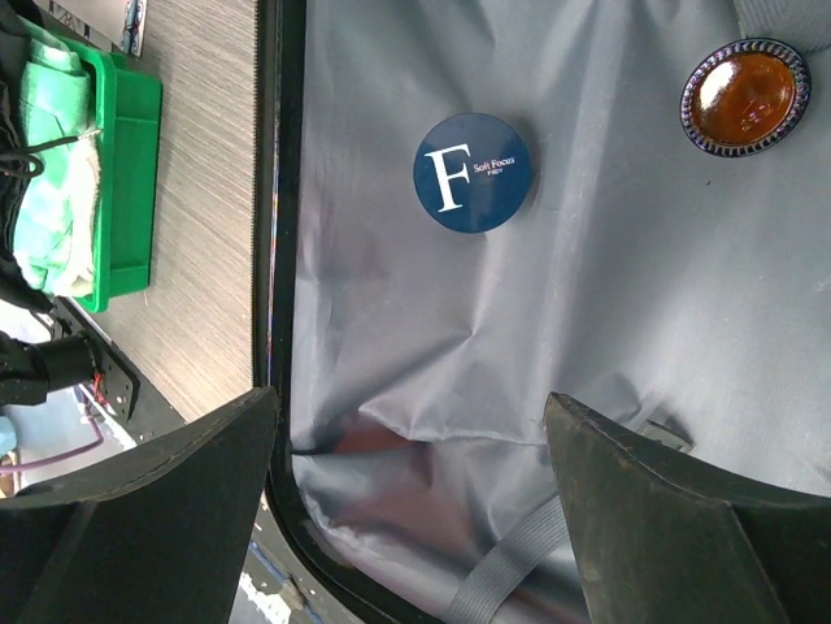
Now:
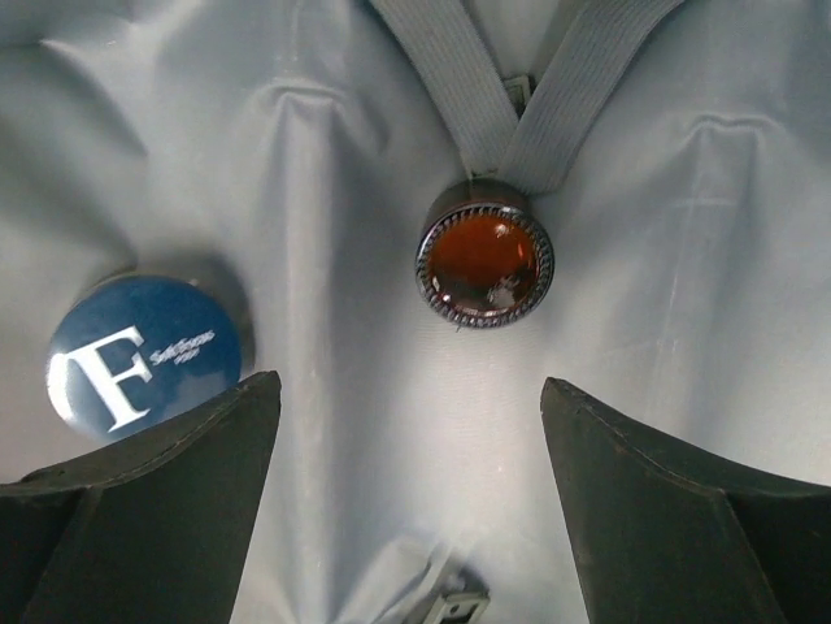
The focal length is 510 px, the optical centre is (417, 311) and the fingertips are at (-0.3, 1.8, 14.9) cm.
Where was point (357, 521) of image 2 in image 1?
[587, 340]
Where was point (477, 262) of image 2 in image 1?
[736, 92]
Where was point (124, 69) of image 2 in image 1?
out of view
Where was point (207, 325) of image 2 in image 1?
[511, 153]
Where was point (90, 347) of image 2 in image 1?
[439, 152]
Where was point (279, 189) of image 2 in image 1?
[586, 48]
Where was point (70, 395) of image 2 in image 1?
[423, 181]
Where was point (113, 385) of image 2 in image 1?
[447, 181]
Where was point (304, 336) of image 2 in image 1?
[580, 162]
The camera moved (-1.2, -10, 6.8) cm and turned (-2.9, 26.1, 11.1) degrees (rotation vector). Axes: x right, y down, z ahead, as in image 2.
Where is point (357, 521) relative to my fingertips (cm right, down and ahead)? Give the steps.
Match in image 1: (587, 340)
Lens distortion: small
Without the rotation = (587, 340) rotated by (2.9, -26.1, -11.1) degrees = (349, 304)
Disparity in y = 304 - 521 = -217 px
Pixels from centre = 304 - 311 = -7 px
Depth = (focal length · move down - pixels from centre · move ahead) / disparity = (510 · (-10) - (-7) · 6.8) / (-217) = (-5100 - (-47.6)) / (-217) = -5052.4 / (-217) = 23.3 cm
Right of the camera = (x - centre x) · depth / focal length = (357 - 417) · 23.3 / 510 = -2.7 cm
Down from the camera = (y - centre y) · depth / focal length = (521 - 311) · 23.3 / 510 = 9.6 cm
Offset = (right, down, depth) - fingertips = (-2.7, 9.6, 23.3) - (-0.3, 1.8, 14.9) = (-2.4, 7.8, 8.4) cm
Between the fingers? no
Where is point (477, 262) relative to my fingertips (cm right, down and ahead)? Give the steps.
Match in image 1: (736, 92)
Lens distortion: small
Without the rotation = (736, 92) rotated by (2.9, -26.1, -11.1) degrees = (432, 63)
Disparity in y = 63 - 262 = -199 px
Pixels from centre = 63 - 311 = -248 px
Depth = (focal length · move down - pixels from centre · move ahead) / disparity = (510 · (-10) - (-248) · 6.8) / (-199) = (-5100 - (-1686.4)) / (-199) = -3413.6 / (-199) = 17.2 cm
Right of the camera = (x - centre x) · depth / focal length = (477 - 417) · 17.2 / 510 = 2.0 cm
Down from the camera = (y - centre y) · depth / focal length = (262 - 311) · 17.2 / 510 = -1.7 cm
Offset = (right, down, depth) - fingertips = (2.0, -1.7, 17.2) - (-0.3, 1.8, 14.9) = (2.3, -3.5, 2.3) cm
Between the fingers? no
